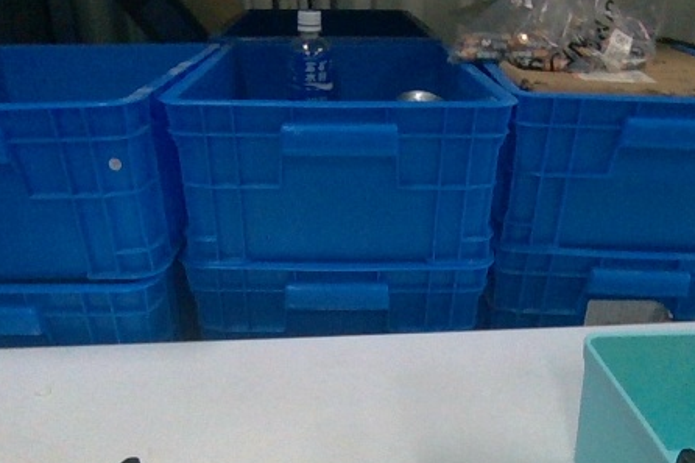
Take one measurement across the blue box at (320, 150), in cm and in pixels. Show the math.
True span ≈ 28.9 cm
Edge pixels: (180, 152), (499, 149)
Span in pixels = √((499 − 180)² + (152 − 149)²) = 319 px
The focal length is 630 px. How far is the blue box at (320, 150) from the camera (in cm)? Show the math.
Depth = focal length × true span / span in pixels = 630 × 28.9 / 319 = 57.1 cm
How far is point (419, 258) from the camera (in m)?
0.626
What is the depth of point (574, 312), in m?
0.704
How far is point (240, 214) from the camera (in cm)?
59.5
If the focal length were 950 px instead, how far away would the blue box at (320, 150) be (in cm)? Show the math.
Depth = focal length × true span / span in pixels = 950 × 28.9 / 319 = 86.1 cm
